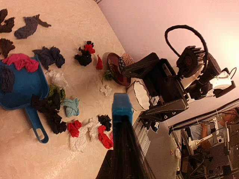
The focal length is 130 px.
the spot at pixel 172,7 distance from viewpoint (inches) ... 24.3
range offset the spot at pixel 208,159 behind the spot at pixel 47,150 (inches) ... 103.7
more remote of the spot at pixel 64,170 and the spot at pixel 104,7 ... spot at pixel 104,7
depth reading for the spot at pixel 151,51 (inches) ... 29.7
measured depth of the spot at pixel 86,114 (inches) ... 13.1
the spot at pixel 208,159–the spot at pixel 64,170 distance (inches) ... 165.5
